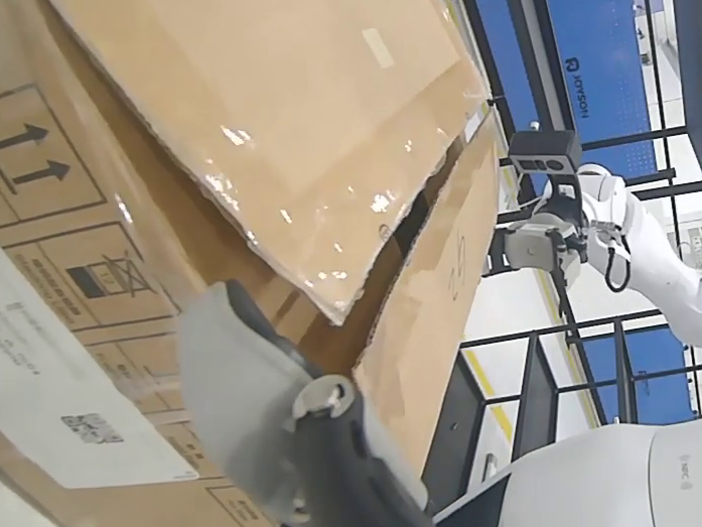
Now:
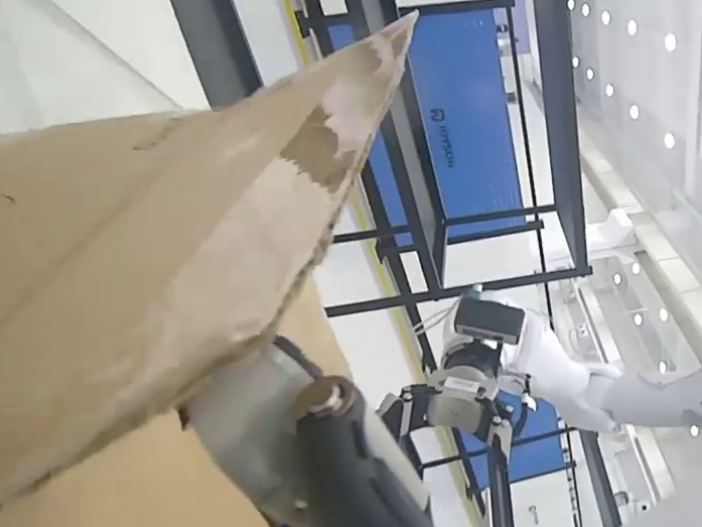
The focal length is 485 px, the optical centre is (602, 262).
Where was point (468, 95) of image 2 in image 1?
[602, 44]
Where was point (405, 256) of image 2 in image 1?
hidden
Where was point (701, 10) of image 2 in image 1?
out of view
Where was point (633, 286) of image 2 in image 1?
out of view
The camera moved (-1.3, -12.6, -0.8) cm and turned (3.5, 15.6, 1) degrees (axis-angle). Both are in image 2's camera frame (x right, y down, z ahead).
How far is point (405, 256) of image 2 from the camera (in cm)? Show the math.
Same point in image 1: hidden, so can't triangulate
Depth by eye ≈ 335.8 cm
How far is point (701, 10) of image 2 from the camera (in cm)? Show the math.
Same point in image 1: out of view, so can't triangulate
Depth by eye ≈ 576.4 cm
